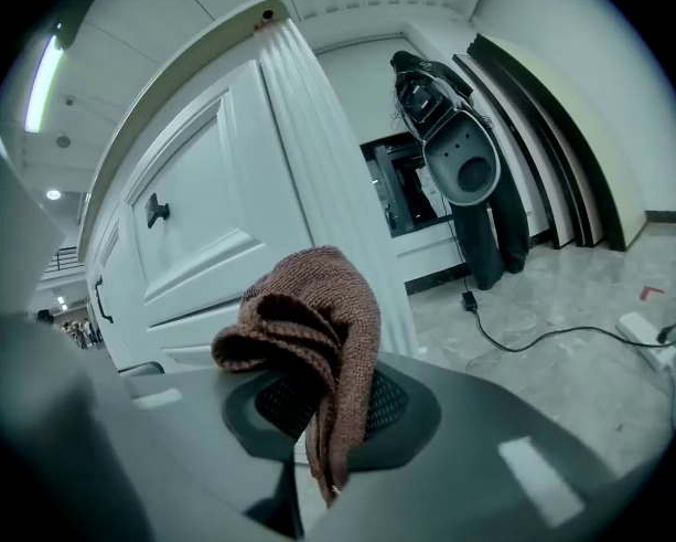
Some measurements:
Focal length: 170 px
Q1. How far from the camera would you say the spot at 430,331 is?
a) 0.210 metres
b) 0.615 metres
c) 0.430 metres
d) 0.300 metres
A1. b) 0.615 metres

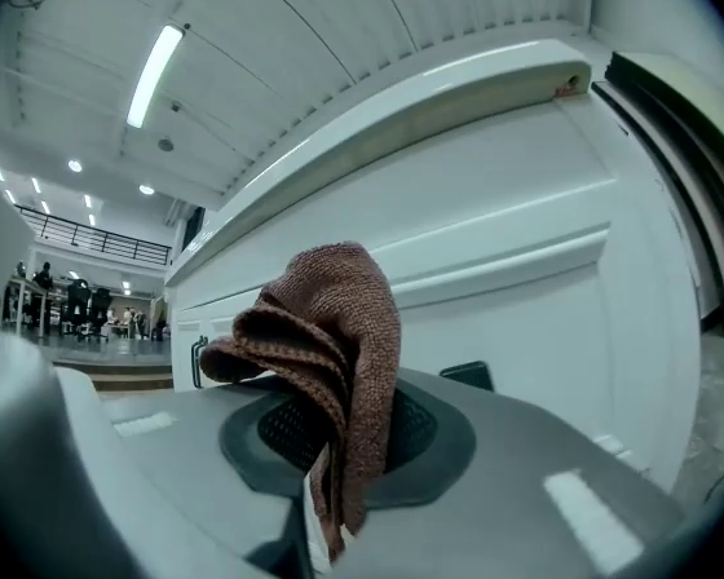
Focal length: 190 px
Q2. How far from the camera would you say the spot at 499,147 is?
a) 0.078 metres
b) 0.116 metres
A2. b) 0.116 metres

